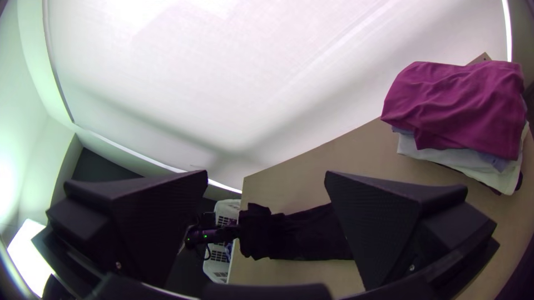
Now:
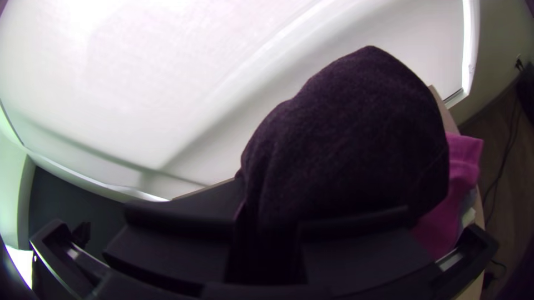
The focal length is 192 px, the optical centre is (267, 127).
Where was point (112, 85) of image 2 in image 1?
[235, 33]
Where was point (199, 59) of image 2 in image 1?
[333, 16]
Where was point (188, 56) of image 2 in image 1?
[324, 12]
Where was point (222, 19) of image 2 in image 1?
out of view
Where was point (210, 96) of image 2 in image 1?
[332, 52]
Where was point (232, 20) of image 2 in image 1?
out of view
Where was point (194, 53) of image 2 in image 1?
[330, 10]
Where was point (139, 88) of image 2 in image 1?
[266, 38]
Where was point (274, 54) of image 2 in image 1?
[386, 20]
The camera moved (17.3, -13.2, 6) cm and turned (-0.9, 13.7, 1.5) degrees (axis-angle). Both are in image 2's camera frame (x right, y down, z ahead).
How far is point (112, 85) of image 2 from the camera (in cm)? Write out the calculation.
Same point in image 1: (235, 33)
Lens distortion: too large to triangulate
Depth by eye ≈ 31.8 cm
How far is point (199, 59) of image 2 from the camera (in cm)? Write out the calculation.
Same point in image 1: (333, 16)
Lens distortion: too large to triangulate
Depth by eye ≈ 31.2 cm
